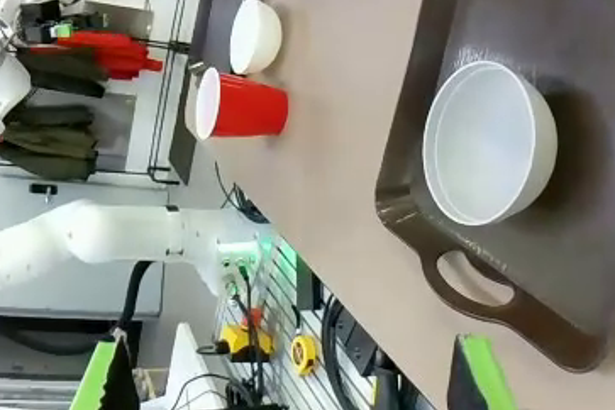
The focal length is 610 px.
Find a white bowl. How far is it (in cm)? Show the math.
Position in the image: (490, 127)
Edge pixels: (489, 61), (489, 222)
Apparent size = 222 - 61 = 161 px
Actual size: about 11.3 cm
Depth = focal length * actual size / apparent size = 610 * 11.3 / 161 = 42.8 cm
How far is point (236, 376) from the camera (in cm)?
120.3
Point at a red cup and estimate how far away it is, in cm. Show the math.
Position in the image: (234, 105)
Edge pixels: (197, 103), (287, 103)
Apparent size = 287 - 197 = 90 px
Actual size: about 12.7 cm
Depth = focal length * actual size / apparent size = 610 * 12.7 / 90 = 86.1 cm
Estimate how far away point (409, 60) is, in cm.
53.1
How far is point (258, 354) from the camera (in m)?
1.14
